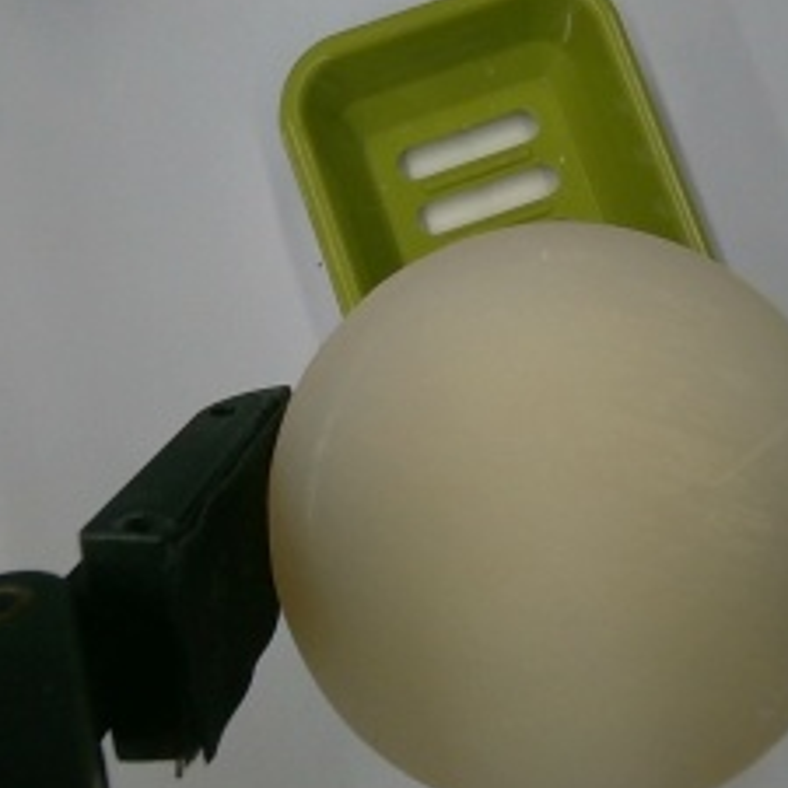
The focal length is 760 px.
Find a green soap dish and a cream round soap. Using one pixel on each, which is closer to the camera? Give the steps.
Green soap dish: at (467, 117), depth ≈ 22.5 cm
Cream round soap: at (572, 495), depth ≈ 7.3 cm
Depths: 7.3 < 22.5
Closer to the camera: cream round soap
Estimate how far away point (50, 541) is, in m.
0.226
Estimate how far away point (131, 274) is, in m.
0.235
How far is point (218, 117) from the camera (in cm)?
24.0
